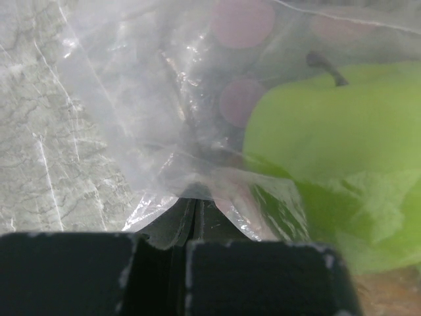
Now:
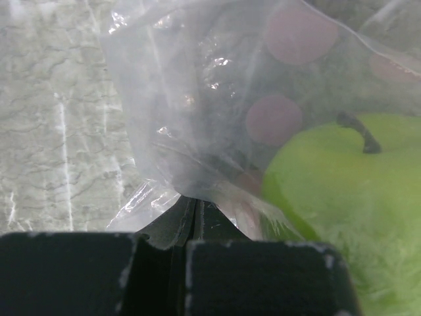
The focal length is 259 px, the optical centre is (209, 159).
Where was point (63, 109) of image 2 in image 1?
[42, 145]
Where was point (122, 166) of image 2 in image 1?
[98, 187]
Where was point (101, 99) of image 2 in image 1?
[70, 134]
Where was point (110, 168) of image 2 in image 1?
[89, 190]
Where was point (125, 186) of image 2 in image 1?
[104, 203]
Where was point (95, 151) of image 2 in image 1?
[74, 177]
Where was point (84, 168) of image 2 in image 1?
[67, 191]
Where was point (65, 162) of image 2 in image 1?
[51, 188]
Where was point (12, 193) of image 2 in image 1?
[11, 220]
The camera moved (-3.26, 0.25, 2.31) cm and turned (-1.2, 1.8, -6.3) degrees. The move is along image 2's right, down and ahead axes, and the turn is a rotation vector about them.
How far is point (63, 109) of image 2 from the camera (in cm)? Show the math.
Match in image 1: (42, 145)
Lens distortion: small
Without the rotation = (42, 145) rotated by (1.2, -1.8, 6.3) degrees = (33, 120)
Disparity in x = 33 - 63 = -30 px
Pixels from centre = 33 - 209 = -176 px
Depth = (focal length × move right - pixels from centre × move ahead) / disparity = (259 × (-3.26) - (-176) × 2.31) / (-30) = (-844.34 - (-406.56)) / (-30) = -437.78 / (-30) = 14.6 cm
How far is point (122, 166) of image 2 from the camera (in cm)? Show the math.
Match in image 1: (98, 187)
Lens distortion: small
Without the rotation = (98, 187) rotated by (1.2, -1.8, 6.3) degrees = (86, 169)
Disparity in x = 86 - 122 = -36 px
Pixels from centre = 86 - 209 = -123 px
Depth = (focal length × move right - pixels from centre × move ahead) / disparity = (259 × (-3.26) - (-123) × 2.31) / (-36) = (-844.34 - (-284.13)) / (-36) = -560.21 / (-36) = 15.6 cm
